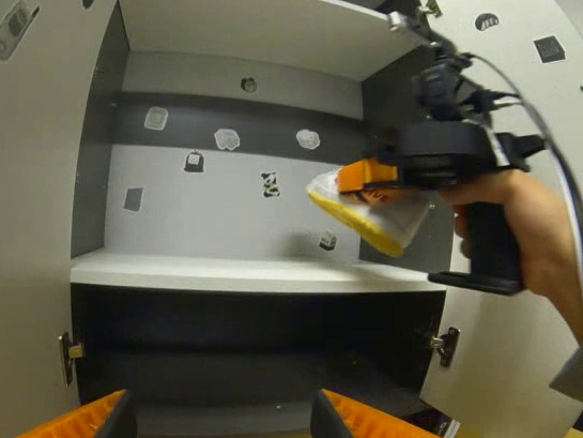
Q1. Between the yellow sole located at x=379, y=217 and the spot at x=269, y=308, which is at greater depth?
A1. the spot at x=269, y=308

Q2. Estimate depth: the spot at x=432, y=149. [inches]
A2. 8.9 inches

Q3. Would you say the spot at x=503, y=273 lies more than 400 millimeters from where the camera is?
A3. no

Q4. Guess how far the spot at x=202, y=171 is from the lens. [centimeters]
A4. 61.8 centimeters

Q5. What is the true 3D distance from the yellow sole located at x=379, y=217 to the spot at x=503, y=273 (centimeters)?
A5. 14.6 centimeters

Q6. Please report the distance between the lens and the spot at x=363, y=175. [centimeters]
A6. 32.5 centimeters

